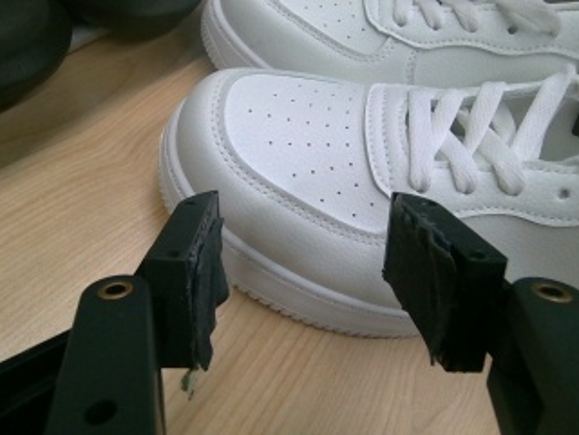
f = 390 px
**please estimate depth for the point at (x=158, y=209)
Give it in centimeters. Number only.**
17.7

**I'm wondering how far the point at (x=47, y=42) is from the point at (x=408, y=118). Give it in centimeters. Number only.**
15.2

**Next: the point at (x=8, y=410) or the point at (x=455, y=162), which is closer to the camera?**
point at (x=8, y=410)

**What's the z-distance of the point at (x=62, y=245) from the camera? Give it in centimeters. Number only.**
15.5

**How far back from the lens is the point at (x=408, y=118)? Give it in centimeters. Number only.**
15.2

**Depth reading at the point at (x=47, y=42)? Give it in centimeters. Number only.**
15.9

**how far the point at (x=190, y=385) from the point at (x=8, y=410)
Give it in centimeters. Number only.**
9.3

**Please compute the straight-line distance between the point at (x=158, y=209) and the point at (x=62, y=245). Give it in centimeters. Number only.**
4.2

